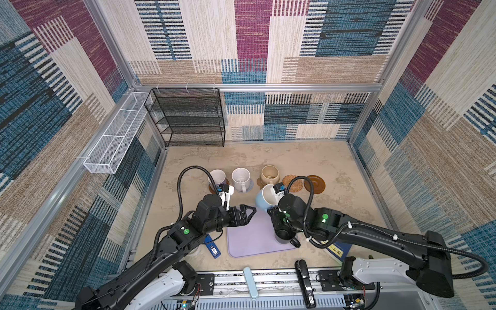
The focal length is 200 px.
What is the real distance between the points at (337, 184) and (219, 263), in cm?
70.3
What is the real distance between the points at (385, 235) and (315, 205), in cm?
50.7
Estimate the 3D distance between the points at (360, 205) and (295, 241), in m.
0.411
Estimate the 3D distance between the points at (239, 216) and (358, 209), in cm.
62.8
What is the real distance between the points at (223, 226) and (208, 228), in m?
0.060
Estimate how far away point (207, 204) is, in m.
0.553
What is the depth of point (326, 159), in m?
1.129
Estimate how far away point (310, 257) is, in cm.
81.3
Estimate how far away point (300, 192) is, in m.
1.010
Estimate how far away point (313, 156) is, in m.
1.154
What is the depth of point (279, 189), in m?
0.667
